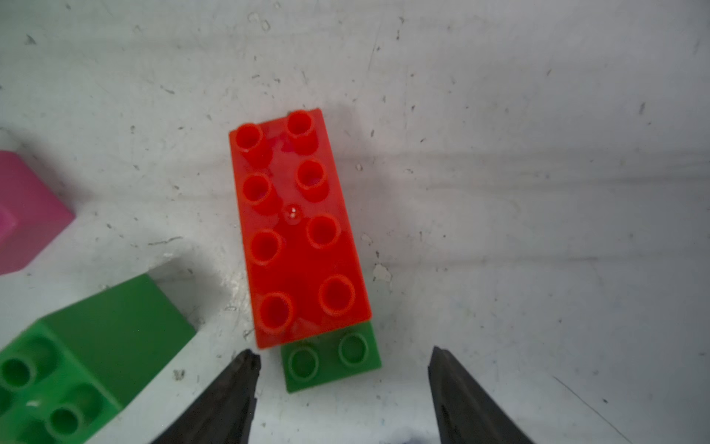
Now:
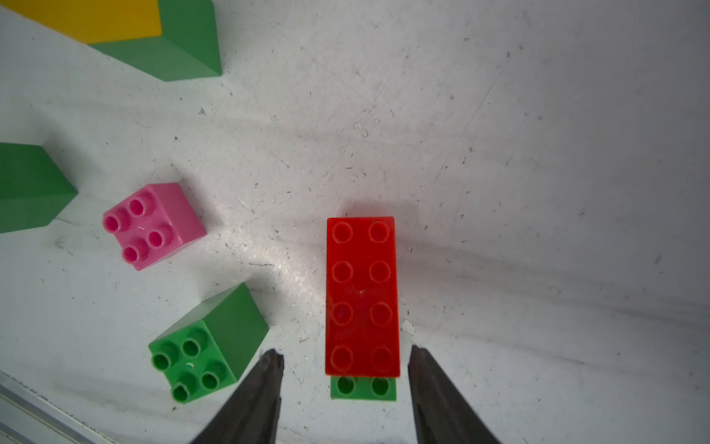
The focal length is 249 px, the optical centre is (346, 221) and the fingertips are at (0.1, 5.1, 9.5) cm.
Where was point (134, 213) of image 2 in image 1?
out of view
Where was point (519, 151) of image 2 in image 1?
[459, 10]
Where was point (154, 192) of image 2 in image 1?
out of view
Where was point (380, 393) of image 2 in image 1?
[356, 360]
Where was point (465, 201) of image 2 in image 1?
[411, 88]
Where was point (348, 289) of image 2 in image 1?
[269, 210]
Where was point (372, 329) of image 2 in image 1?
[314, 256]
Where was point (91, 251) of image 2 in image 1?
out of view
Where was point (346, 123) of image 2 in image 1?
[237, 16]
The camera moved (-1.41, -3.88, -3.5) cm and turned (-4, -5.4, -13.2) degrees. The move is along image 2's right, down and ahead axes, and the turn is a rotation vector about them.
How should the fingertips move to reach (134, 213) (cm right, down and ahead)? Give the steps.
Match in image 1: out of view, so can't triangulate
Depth by eye ≈ 11.8 cm
Right of the camera = (x - centre x) · depth / focal length = (134 - 346) · 11.8 / 249 = -10.0 cm
Down from the camera = (y - centre y) · depth / focal length = (213 - 221) · 11.8 / 249 = -0.4 cm
From the fingertips = (right, down, depth) - fingertips = (-10.0, -0.4, 11.8) - (0.1, 5.1, 9.5) = (-10.1, -5.5, 2.3) cm
Between the fingers? no
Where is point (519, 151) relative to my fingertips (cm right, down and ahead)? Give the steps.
Match in image 1: (459, 10)
Lens distortion: small
Corrected for the turn = (459, 10) rotated by (4, 5.4, 13.2) degrees = (551, 3)
Disparity in y = 3 - 151 = -148 px
Pixels from centre = 3 - 221 = -218 px
Depth = (focal length · move down - pixels from centre · move ahead) / disparity = (249 · (-3.88) - (-218) · (-3.5)) / (-148) = (-966.12 - 763) / (-148) = -1729.12 / (-148) = 11.7 cm
Right of the camera ≈ 8.2 cm
Down from the camera ≈ -3.1 cm
From the fingertips = (right, down, depth) - fingertips = (8.2, -3.1, 11.7) - (0.1, 5.1, 9.5) = (8.1, -8.2, 2.2) cm
Between the fingers? no
